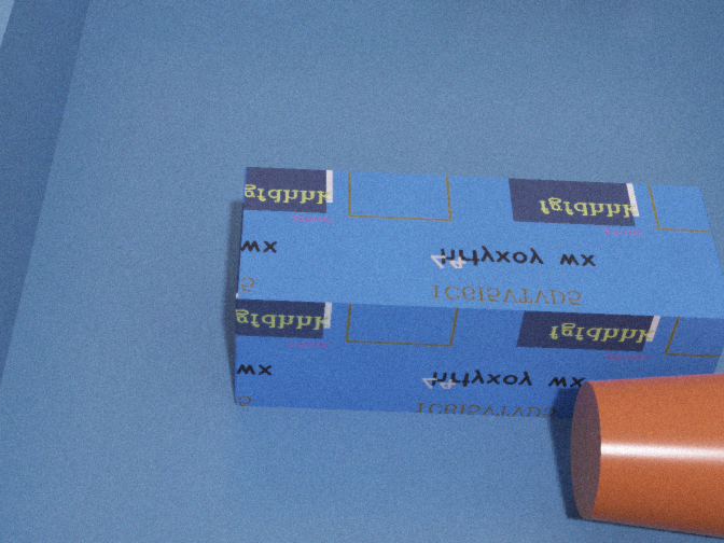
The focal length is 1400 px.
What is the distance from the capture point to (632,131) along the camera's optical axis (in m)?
0.724

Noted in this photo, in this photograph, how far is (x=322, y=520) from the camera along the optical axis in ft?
1.739

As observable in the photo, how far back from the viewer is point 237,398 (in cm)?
56.5

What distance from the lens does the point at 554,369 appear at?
0.554 meters

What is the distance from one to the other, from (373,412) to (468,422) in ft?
0.128

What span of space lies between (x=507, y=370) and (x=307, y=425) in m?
0.084

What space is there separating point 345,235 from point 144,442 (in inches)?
4.49

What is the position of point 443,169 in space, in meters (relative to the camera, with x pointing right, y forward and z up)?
(0.040, 0.690, 0.050)

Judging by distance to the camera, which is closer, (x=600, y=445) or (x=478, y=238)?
(x=600, y=445)

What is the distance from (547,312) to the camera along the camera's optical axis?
0.530 m

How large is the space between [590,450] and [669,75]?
1.042 feet

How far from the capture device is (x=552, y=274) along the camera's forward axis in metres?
0.543

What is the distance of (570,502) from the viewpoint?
0.545 m

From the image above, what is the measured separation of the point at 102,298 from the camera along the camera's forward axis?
0.608 meters

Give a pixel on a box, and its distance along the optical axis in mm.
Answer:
(468, 291), 534 mm

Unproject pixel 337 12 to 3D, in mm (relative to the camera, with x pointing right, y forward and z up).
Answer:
(-14, 786, 146)

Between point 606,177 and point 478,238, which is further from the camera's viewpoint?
point 606,177
